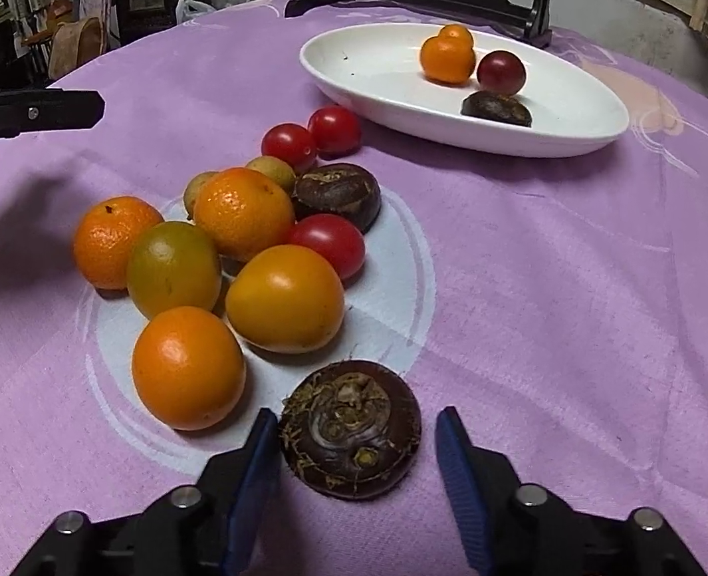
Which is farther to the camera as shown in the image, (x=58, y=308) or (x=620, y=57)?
(x=620, y=57)

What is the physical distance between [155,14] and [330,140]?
5.487ft

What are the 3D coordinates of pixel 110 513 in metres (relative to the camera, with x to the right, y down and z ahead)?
(-0.081, 0.072, 0.101)

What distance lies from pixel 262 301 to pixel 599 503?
12.8 cm

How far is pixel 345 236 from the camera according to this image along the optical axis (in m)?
0.155

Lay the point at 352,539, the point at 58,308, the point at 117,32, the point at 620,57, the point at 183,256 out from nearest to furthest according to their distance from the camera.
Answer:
the point at 352,539 < the point at 183,256 < the point at 58,308 < the point at 620,57 < the point at 117,32

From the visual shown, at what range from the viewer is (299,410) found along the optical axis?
113mm

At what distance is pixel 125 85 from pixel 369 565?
0.438m

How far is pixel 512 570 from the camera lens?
0.183 ft

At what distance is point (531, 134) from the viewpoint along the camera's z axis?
0.610ft

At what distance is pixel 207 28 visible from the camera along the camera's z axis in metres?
0.436

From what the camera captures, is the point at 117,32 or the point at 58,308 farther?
the point at 117,32

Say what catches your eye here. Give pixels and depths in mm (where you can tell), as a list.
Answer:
- brown water chestnut (350,430)
- white oval plate (379,74): 305 mm

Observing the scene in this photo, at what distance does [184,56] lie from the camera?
368 millimetres

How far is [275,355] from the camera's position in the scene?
0.475ft

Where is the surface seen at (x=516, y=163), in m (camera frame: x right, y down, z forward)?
(0.098, -0.077, 0.227)

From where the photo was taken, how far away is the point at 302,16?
46.6 centimetres

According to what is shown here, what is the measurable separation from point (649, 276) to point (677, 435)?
0.287 ft
